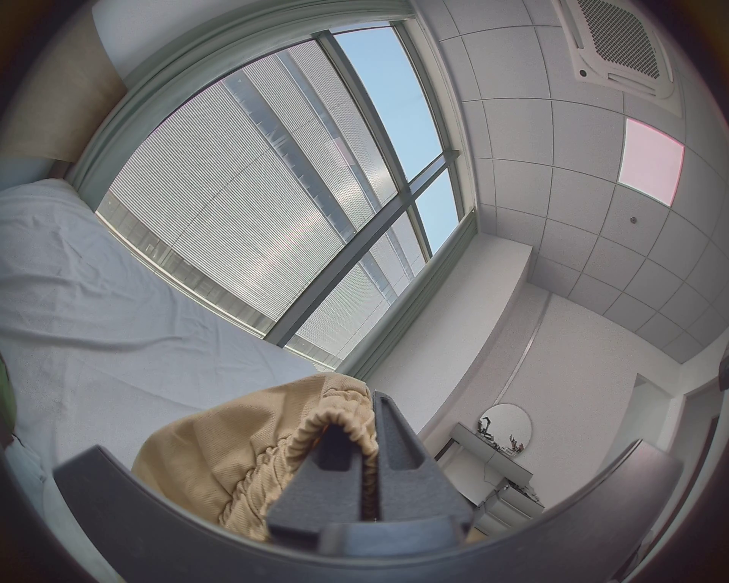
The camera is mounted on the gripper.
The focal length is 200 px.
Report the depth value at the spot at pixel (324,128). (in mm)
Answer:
Maybe 1042 millimetres.
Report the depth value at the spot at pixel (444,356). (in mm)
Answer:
Maybe 1811 millimetres.
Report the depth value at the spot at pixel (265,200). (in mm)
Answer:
Maybe 1020 millimetres.
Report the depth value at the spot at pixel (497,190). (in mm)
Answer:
Maybe 1813 millimetres.
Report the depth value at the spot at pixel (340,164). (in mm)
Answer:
Maybe 1231 millimetres.
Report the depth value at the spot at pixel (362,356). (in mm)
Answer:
Maybe 1812 millimetres.
